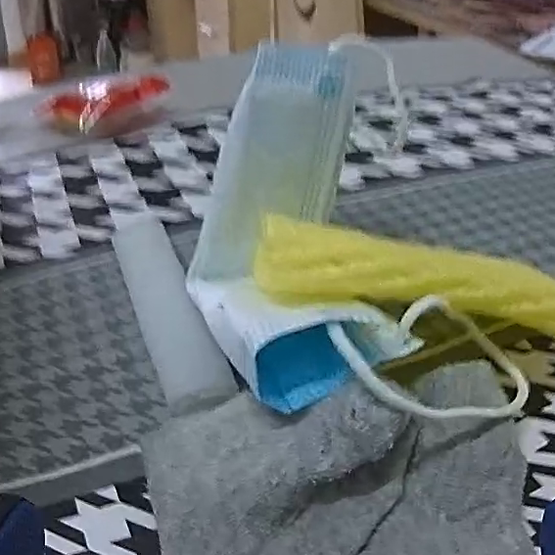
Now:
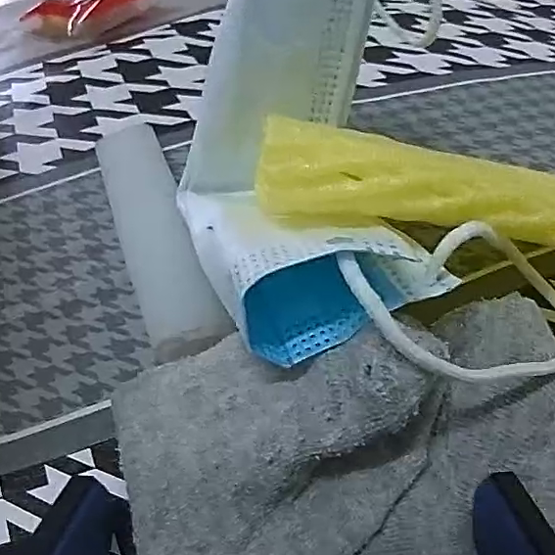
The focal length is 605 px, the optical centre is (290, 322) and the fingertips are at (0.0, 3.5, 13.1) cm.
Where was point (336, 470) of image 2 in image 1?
[329, 496]
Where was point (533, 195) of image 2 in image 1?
[482, 275]
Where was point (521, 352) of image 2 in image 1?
[477, 402]
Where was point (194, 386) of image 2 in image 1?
[213, 431]
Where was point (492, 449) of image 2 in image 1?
[458, 479]
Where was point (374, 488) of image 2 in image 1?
[360, 512]
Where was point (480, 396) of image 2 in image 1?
[445, 434]
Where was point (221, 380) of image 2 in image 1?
[236, 426]
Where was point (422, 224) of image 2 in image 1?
[392, 301]
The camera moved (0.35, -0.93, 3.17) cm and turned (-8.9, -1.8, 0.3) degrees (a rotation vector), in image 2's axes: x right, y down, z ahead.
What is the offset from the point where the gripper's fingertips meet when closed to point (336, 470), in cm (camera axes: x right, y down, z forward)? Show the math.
Same point in image 1: (329, 496)
Lens distortion: small
With the camera's turn undone = (329, 496) rotated by (8.9, 1.8, -0.3) degrees = (347, 398)
Parallax in y = 398 - 470 = -72 px
Pixels from centre = 398 - 322 = 76 px
Depth = (focal length * move down - pixels from centre * move ahead) / parallax = (605 * (-0.93) - 76 * 3.17) / (-72) = (-562.65 - 240.92) / (-72) = -803.57 / (-72) = 11.2 cm
Right of the camera = (x - centre x) * depth / focal length = (336 - 290) * 11.2 / 605 = 0.9 cm
Down from the camera = (y - centre y) * depth / focal length = (470 - 322) * 11.2 / 605 = 2.7 cm
Offset = (right, down, depth) - fingertips = (0.9, 2.7, 11.2) - (0.0, 3.5, 13.1) = (0.9, -0.8, -1.9) cm
If I closed now, would that point be between the fingertips? maybe
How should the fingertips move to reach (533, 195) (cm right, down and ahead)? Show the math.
Same point in image 1: (482, 275)
Lens distortion: too large to triangulate
Estimated depth: about 12.3 cm
Right of the camera: about 5.3 cm
Down from the camera: about -2.8 cm
Offset = (right, down, depth) - fingertips = (5.3, -2.8, 12.3) - (0.0, 3.5, 13.1) = (5.3, -6.3, -0.8) cm
If I closed now, would that point be between the fingertips? no
